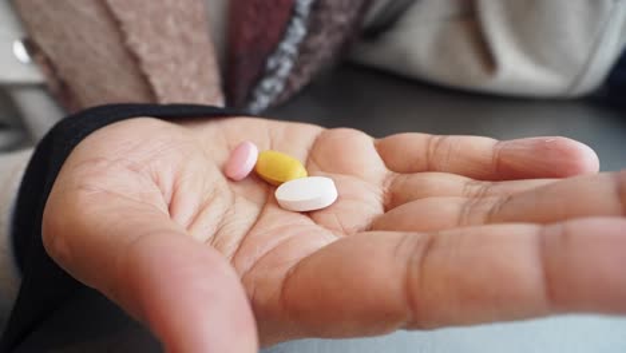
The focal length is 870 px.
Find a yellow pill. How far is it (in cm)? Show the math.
Pixel: (278, 167)
Endpoints: (257, 163), (306, 174)
Apparent size = √((306 - 257)² + (174 - 163)²) = 50 px
True size ≈ 1.5 cm
Distance from the camera = focal length · true size / apparent size = 870 · 1.5 / 50 = 26.1 cm
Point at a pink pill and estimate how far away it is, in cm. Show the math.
Pixel: (241, 161)
Endpoints: (230, 178), (253, 143)
Apparent size = √((253 - 230)² + (178 - 143)²) = 42 px
True size ≈ 1.2 cm
Distance from the camera = focal length · true size / apparent size = 870 · 1.2 / 42 = 24.9 cm
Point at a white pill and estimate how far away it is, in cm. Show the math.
Pixel: (306, 194)
Endpoints: (276, 198), (336, 190)
Apparent size = √((336 - 276)² + (198 - 190)²) = 61 px
True size ≈ 1.6 cm
Distance from the camera = focal length · true size / apparent size = 870 · 1.6 / 61 = 22.8 cm
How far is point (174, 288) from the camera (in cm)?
17.7
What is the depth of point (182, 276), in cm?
17.8
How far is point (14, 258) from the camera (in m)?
0.253
